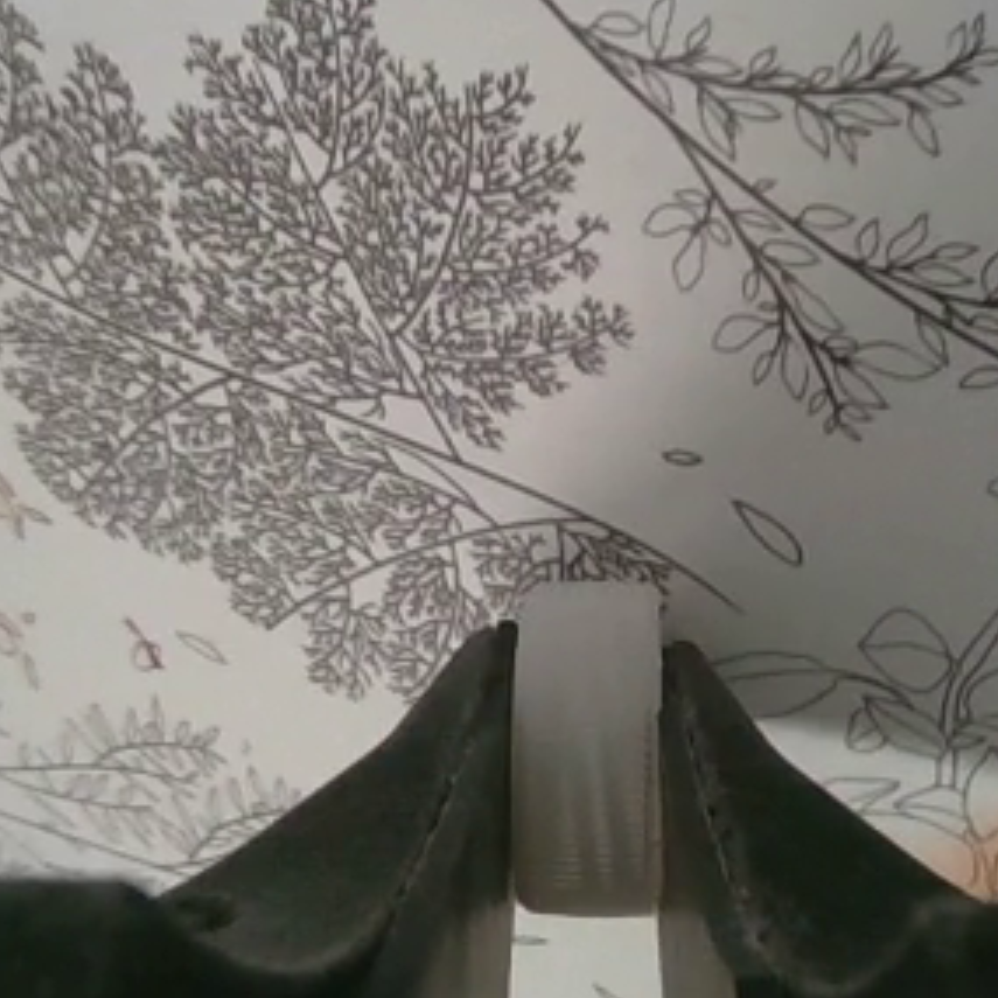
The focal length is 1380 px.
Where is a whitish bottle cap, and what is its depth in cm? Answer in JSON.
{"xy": [590, 751], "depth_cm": 13.3}
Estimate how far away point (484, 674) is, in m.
0.128
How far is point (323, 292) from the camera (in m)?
0.143
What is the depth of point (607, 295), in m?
0.129
